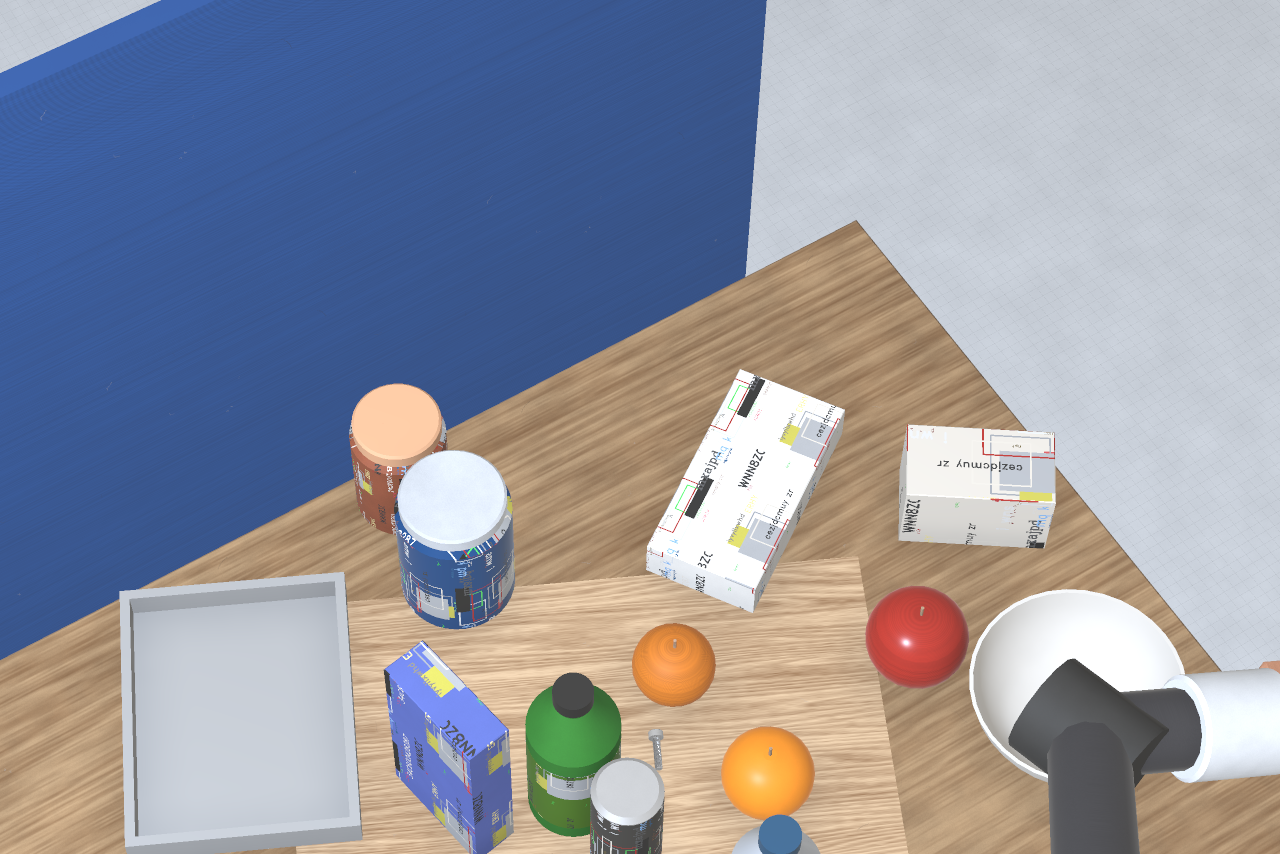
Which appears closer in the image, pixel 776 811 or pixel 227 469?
pixel 776 811

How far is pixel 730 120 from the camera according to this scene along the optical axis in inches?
107.48

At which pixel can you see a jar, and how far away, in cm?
[391,445], 236.9 cm

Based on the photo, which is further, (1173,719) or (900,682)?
(900,682)

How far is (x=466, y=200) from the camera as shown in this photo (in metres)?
2.591

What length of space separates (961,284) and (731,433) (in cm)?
102.5

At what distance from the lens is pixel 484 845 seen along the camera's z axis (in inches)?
90.65

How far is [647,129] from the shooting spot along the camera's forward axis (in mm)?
2665

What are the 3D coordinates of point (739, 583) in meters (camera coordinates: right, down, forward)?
(0.077, 0.122, 2.401)

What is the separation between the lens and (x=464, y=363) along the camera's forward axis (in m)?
2.793

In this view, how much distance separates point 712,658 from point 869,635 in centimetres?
12.2

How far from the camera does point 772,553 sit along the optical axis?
7.923 feet

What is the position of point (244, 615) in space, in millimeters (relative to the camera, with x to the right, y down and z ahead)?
(-310, 148, 2420)

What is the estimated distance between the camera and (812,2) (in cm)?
365.5

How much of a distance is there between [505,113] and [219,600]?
0.462m

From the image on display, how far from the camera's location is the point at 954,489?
240.9 cm

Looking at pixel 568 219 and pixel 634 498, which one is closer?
pixel 634 498

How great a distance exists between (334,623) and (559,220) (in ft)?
1.534

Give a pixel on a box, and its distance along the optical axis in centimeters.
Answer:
(977, 486), 241.1 centimeters
